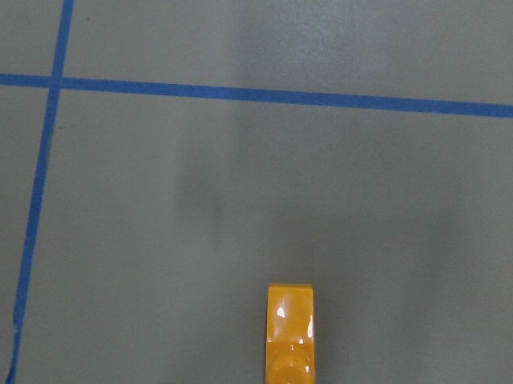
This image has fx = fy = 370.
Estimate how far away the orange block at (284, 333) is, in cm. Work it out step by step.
True span: about 3.0 cm
Edges: (267, 333), (313, 333)
Span in the image = 313 - 267 = 46 px
Distance = focal length * true span / span in the image = 370 * 3.0 / 46 = 24.1 cm
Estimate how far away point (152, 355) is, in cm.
28.1
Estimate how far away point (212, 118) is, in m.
0.293
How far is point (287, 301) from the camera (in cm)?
25.3
